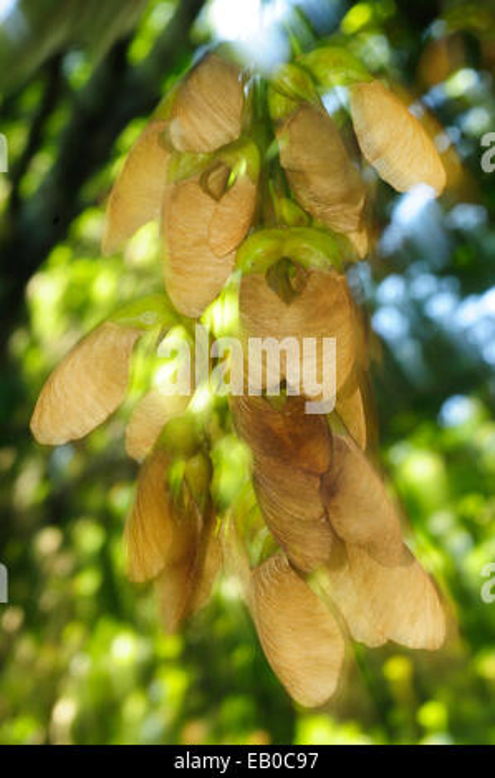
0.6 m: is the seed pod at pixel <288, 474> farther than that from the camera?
no

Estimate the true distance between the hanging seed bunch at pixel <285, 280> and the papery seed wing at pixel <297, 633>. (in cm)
6.8 cm

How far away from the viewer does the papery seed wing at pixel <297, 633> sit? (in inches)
10.7 in

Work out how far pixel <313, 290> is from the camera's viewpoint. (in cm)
26.7 cm

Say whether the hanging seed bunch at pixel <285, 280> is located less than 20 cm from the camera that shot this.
no

